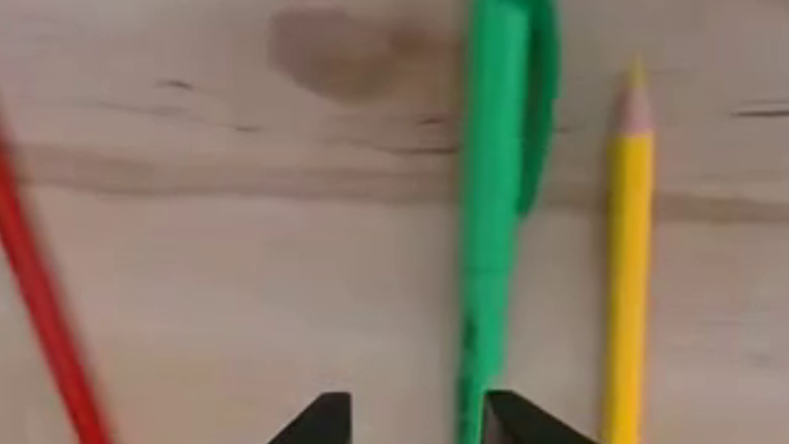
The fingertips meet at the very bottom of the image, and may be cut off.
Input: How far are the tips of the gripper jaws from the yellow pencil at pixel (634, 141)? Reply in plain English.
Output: Roughly 77 mm.
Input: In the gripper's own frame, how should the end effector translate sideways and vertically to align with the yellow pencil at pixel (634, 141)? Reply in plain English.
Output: You'd move 44 mm right and 29 mm up.
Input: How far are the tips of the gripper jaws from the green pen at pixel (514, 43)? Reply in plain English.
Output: Roughly 75 mm.
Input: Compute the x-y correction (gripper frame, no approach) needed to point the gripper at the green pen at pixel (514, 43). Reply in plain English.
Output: Go 19 mm right and 47 mm up.
